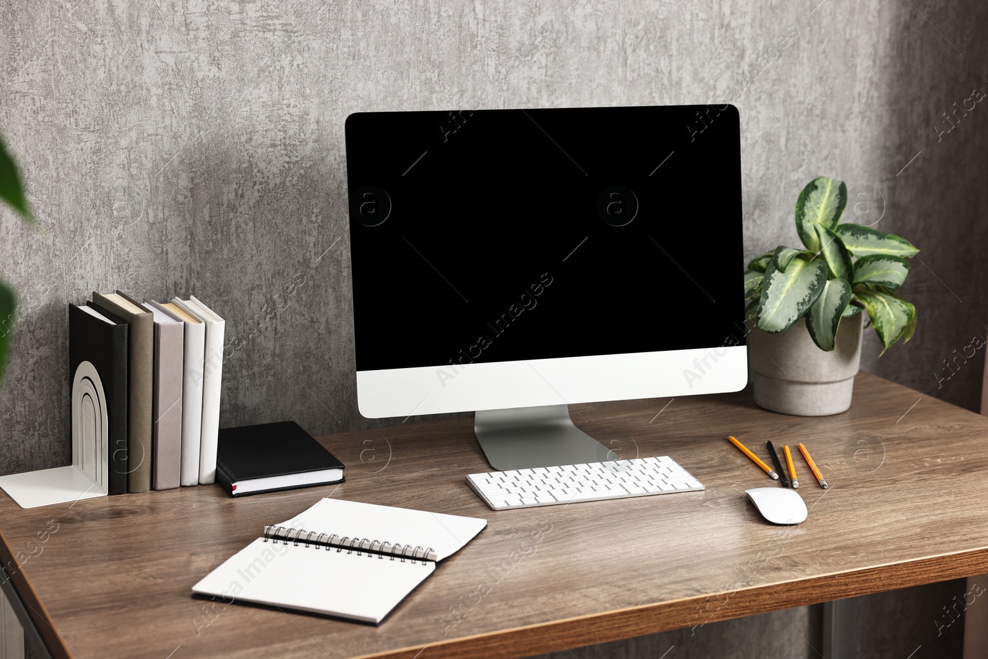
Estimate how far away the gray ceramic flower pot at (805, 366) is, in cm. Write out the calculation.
Edges: (748, 359), (860, 359)
Real span across the line of sight ≈ 18.6 cm
Span in pixels = 860 - 748 = 112 px
Focal length ≈ 860 px
Depth = focal length * real span / span in pixels = 860 * 18.6 / 112 = 142.8 cm
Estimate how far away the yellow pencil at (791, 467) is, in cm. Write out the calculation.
Edges: (785, 444), (796, 488)
Real span across the line of sight ≈ 6.3 cm
Span in pixels = sqrt((796 - 785)^2 + (488 - 444)^2) = 45 px
Depth = focal length * real span / span in pixels = 860 * 6.3 / 45 = 120.4 cm
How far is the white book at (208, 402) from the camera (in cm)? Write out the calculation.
Edges: (188, 299), (214, 482)
Real span across the line of sight ≈ 24.5 cm
Span in pixels = sqrt((214 - 188)^2 + (482 - 299)^2) = 185 px
Depth = focal length * real span / span in pixels = 860 * 24.5 / 185 = 113.9 cm
